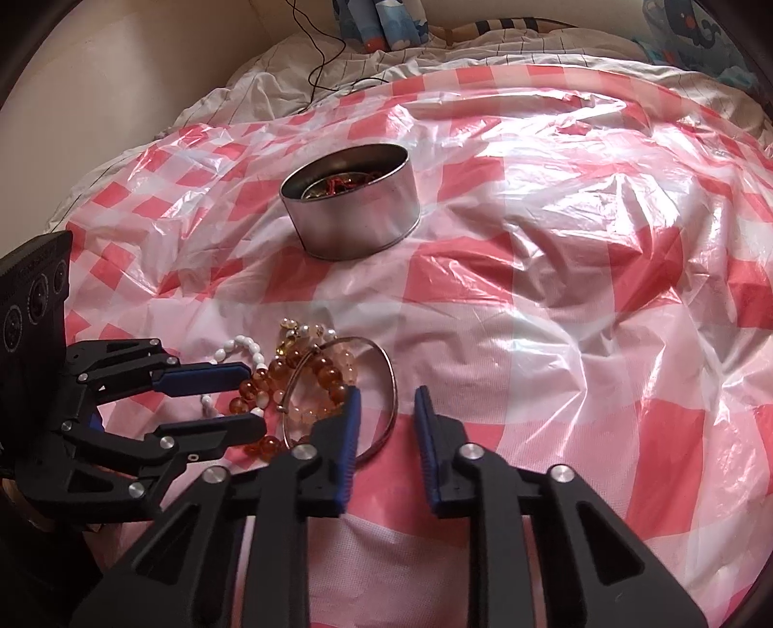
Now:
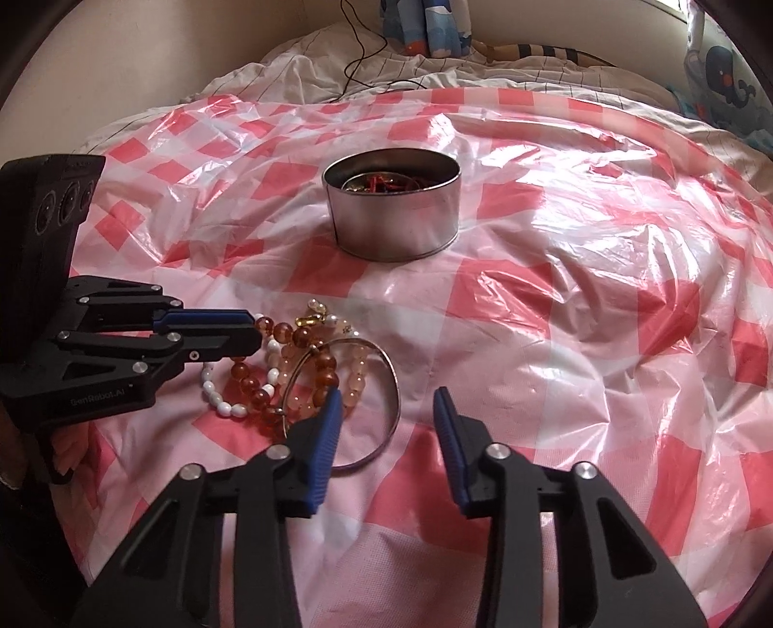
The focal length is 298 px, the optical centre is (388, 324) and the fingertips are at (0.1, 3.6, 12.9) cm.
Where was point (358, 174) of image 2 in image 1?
[318, 179]
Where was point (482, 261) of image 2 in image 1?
[440, 242]
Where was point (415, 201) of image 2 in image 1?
[365, 196]
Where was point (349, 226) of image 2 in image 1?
[311, 232]
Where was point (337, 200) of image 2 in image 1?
[296, 209]
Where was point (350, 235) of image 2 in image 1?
[313, 240]
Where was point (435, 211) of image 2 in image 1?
[388, 202]
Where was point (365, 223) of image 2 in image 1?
[325, 226]
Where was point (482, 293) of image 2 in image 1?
[437, 274]
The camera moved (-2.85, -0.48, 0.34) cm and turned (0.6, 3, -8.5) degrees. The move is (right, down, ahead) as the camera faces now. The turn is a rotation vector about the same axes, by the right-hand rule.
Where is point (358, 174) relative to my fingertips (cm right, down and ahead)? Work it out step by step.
Same point in image 1: (318, 179)
Lens distortion: too large to triangulate
Depth by eye ≈ 22.2 cm
Right of the camera ≈ -2.4 cm
Down from the camera ≈ -12.4 cm
From the fingertips = (right, down, depth) − fingertips = (-2.4, -12.4, 22.2) − (0.1, 3.6, 12.9) = (-2.5, -16.0, 9.3) cm
Between the fingers? no
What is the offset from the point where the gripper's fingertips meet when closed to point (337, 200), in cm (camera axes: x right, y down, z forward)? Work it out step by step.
Same point in image 1: (296, 209)
Lens distortion: too large to triangulate
Depth by eye ≈ 17.6 cm
Right of the camera ≈ -3.2 cm
Down from the camera ≈ -7.9 cm
From the fingertips = (right, down, depth) − fingertips = (-3.2, -7.9, 17.6) − (0.1, 3.6, 12.9) = (-3.3, -11.5, 4.7) cm
Between the fingers? no
